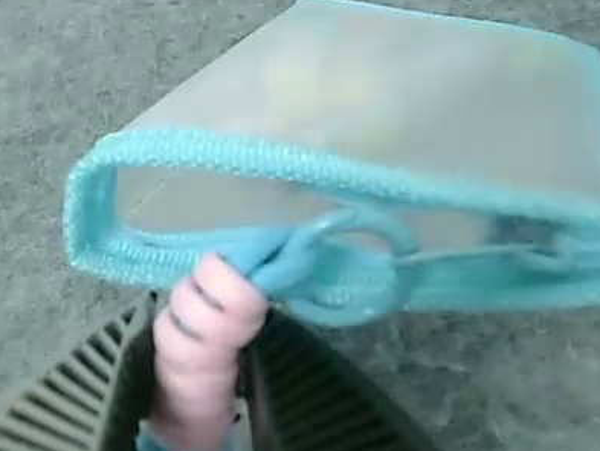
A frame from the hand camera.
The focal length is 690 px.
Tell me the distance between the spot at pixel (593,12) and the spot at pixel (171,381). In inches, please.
9.8 in

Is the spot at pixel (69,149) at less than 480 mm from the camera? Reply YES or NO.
YES

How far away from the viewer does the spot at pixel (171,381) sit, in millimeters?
111 mm

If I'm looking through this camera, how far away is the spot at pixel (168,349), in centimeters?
11.0 cm

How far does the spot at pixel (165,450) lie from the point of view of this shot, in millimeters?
117 mm

